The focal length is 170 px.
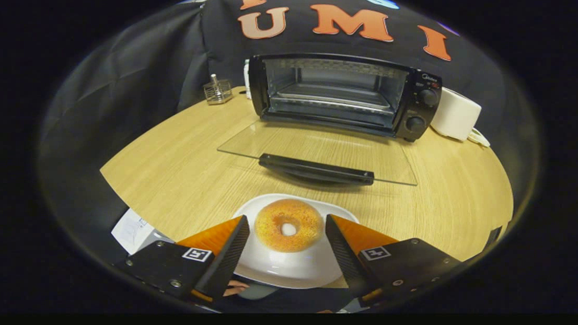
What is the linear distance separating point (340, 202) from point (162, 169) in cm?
33.6

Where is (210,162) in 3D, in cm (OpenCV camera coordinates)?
(-13.9, 0.1, 28.2)

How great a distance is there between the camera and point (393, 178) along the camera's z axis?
21.9 cm

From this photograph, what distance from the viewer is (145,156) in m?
0.32

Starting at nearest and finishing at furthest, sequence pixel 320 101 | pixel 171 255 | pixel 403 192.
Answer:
pixel 171 255
pixel 403 192
pixel 320 101

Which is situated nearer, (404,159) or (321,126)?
(404,159)

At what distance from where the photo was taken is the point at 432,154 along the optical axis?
0.25 metres

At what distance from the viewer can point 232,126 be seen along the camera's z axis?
37.5 cm

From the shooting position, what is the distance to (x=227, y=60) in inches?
30.42

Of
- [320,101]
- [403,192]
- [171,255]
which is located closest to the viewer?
[171,255]

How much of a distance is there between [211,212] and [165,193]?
111mm

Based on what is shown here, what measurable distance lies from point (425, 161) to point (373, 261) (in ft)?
0.90

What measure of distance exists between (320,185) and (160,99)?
1.07m

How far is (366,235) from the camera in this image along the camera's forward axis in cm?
9.9

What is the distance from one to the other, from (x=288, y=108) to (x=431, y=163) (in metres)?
0.32

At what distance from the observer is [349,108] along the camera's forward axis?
308mm

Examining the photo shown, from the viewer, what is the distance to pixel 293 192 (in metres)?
0.23

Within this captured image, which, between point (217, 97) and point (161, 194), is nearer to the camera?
point (161, 194)

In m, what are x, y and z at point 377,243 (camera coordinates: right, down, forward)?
(0.055, 0.059, 0.086)

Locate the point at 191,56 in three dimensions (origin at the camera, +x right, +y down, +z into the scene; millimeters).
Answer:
(-588, -730, 697)

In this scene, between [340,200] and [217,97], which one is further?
[217,97]

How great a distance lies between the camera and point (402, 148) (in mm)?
268

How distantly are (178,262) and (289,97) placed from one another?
36.0cm
